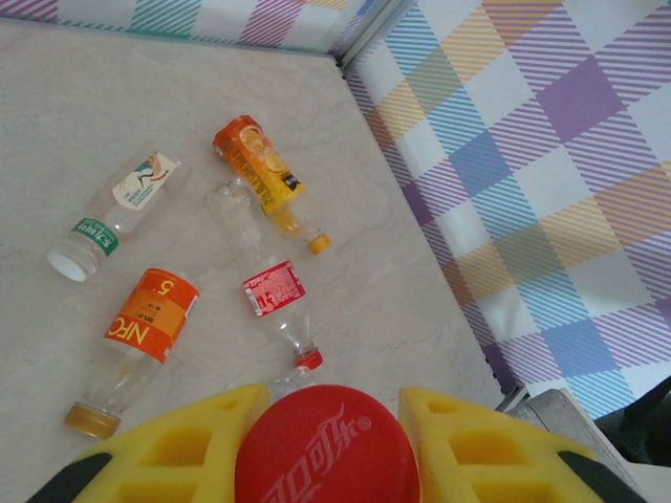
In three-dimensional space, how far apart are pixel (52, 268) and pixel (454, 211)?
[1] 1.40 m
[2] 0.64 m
[2]
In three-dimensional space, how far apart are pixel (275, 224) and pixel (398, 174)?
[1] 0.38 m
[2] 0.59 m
[1]
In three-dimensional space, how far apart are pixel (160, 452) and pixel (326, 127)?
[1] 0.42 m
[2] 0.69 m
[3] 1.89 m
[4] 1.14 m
[2]
